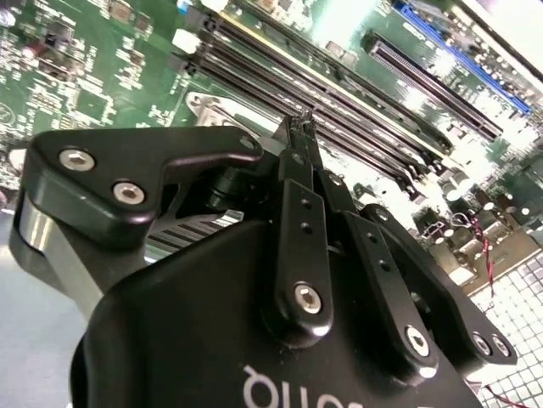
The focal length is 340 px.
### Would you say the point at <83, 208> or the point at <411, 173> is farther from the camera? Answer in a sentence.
Of the point at <83, 208> and the point at <411, 173>, the camera is farther from the point at <411, 173>.

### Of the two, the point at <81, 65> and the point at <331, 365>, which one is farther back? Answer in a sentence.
From the camera's viewpoint, the farther of the point at <81, 65> and the point at <331, 365> is the point at <81, 65>.

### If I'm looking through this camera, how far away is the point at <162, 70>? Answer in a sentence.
In camera coordinates, the point at <162, 70> has a depth of 16.2 cm.

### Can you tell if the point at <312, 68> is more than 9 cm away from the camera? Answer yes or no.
Yes

